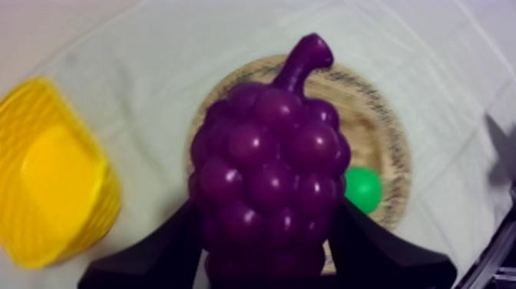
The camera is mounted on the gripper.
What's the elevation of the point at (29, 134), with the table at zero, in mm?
about 26 millimeters
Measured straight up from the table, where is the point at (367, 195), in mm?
about 61 millimeters
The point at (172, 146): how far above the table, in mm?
about 0 millimeters
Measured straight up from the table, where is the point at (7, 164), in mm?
about 39 millimeters
